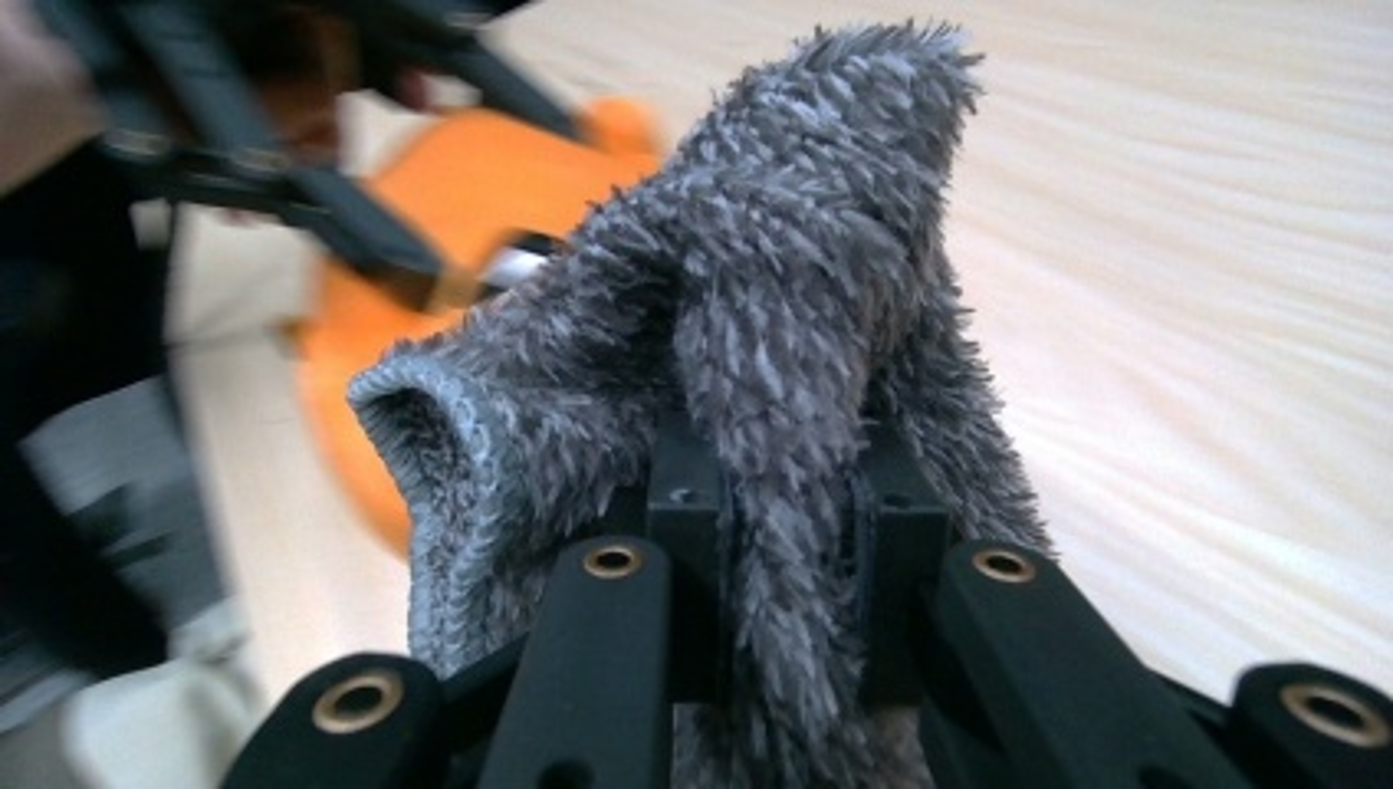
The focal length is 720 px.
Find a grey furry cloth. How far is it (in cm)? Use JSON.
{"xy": [740, 300], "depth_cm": 8.3}
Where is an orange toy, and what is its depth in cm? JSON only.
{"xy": [491, 182], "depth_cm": 17.4}
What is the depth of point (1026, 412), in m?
0.21
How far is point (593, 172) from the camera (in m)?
0.17
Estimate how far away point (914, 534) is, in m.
0.07
